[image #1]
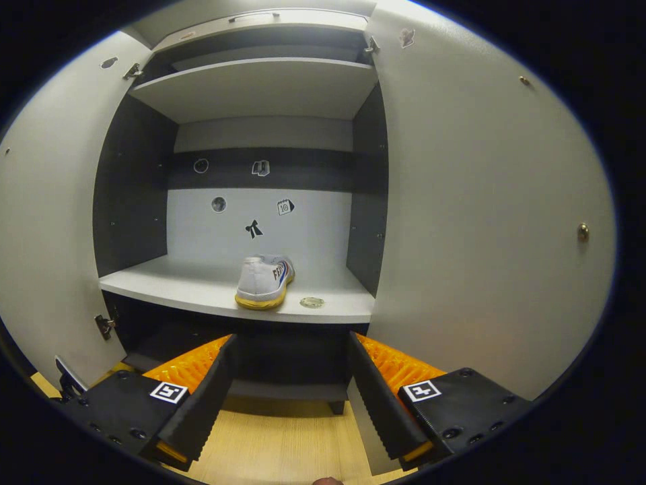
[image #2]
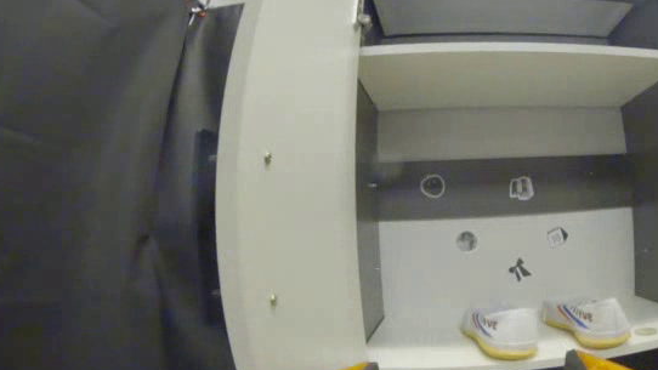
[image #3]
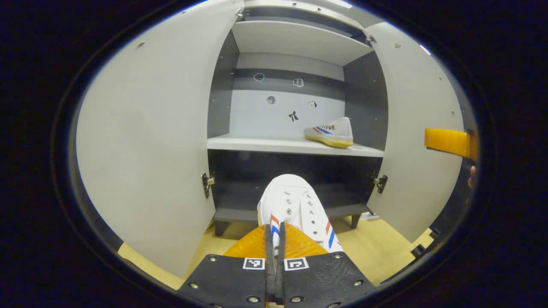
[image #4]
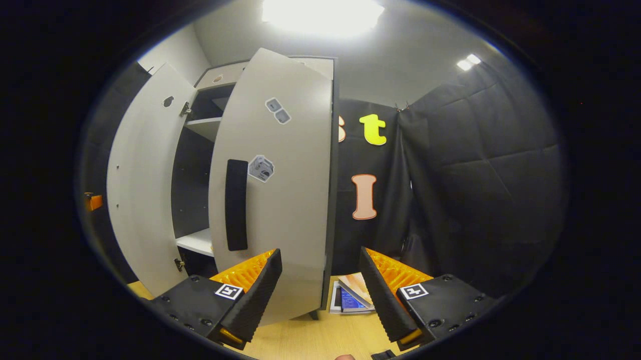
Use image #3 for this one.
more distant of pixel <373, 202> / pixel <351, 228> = pixel <351, 228>
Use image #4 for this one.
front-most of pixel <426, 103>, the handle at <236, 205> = handle at <236, 205>
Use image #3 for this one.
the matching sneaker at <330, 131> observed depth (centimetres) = 31.3
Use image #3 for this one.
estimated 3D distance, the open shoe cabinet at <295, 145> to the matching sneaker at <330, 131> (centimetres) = 10.3
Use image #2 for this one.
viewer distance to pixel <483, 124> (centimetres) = 70.8
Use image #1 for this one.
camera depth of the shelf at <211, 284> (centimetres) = 32.6
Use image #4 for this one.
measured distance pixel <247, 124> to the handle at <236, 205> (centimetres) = 19.8
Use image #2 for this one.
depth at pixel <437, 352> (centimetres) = 50.1
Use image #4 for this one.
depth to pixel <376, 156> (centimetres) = 109.3
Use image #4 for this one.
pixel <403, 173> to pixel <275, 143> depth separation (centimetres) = 70.8
